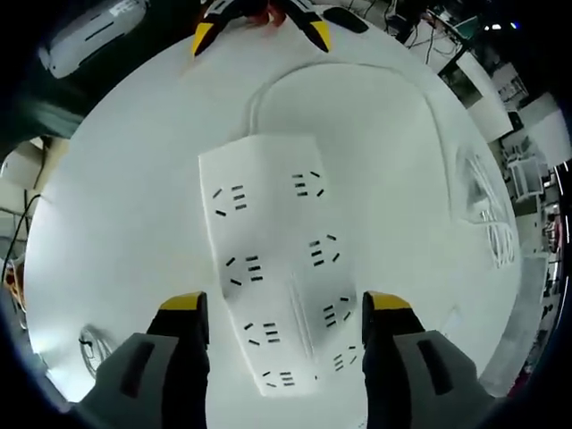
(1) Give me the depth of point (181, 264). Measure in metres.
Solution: 0.130 m, roughly.
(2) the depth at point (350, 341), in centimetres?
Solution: Point (350, 341) sits about 11.3 cm away.
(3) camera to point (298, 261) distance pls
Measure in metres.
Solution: Maybe 0.115 m.
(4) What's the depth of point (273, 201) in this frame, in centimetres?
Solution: About 11.8 cm from the camera.
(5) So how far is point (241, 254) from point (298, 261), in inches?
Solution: approx 1.4 in
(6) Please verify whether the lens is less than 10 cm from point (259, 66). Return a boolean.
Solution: False
